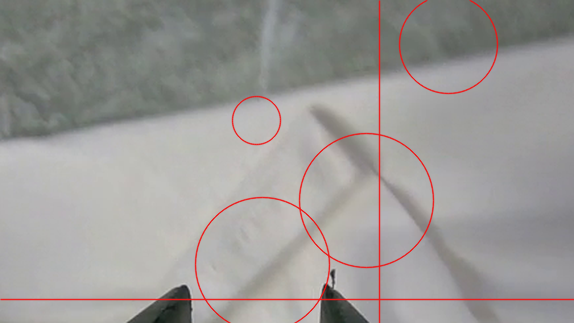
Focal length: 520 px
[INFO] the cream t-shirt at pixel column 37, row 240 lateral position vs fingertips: 13.0 cm to the left.
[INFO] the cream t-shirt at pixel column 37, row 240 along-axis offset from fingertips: 10.5 cm.
